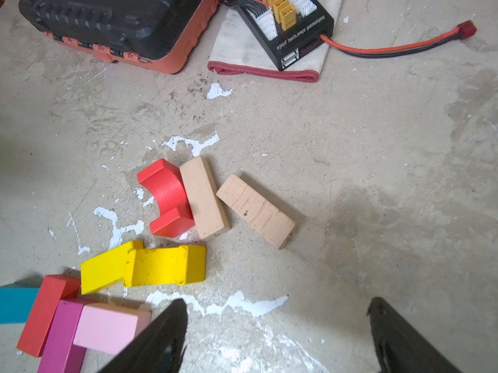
[request] A person stands across from the camera looking straight at it. To that person, is the red arch block at (159, 177) on the right or left side of the plain tan wooden block at (244, 200)?
[reply] right
[request] If a loop walks image rows from top to bottom, which of the yellow block at (102, 270) or the plain tan wooden block at (244, 200) does it hit first?
[reply] the plain tan wooden block
[request] If the photo were rotated 90 degrees clockwise, which would be further right: the plain tan wooden block at (244, 200) or the yellow block at (102, 270)?
[reply] the plain tan wooden block
[request] After exchanging the two side halves of this picture, would the left half contain the red arch block at (159, 177)?
[reply] no
[request] Seen from the camera, which direction should I sweep my arm to get from the plain tan wooden block at (244, 200) over to the yellow block at (102, 270): right or left?
[reply] left
